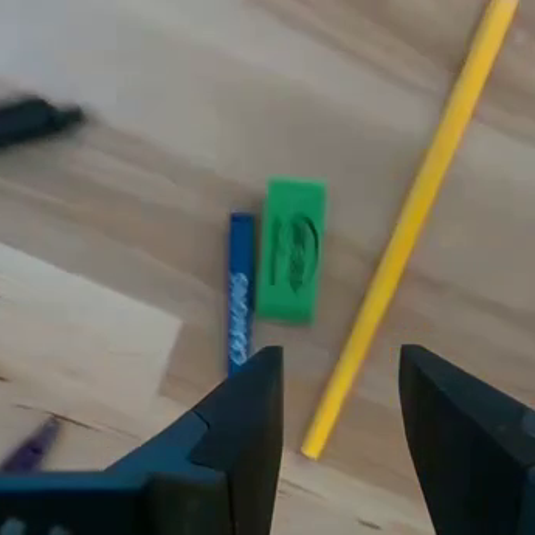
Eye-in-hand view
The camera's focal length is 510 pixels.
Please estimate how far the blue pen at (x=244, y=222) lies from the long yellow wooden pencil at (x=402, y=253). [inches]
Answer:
about 2 inches
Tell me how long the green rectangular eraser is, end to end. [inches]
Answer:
about 2 inches
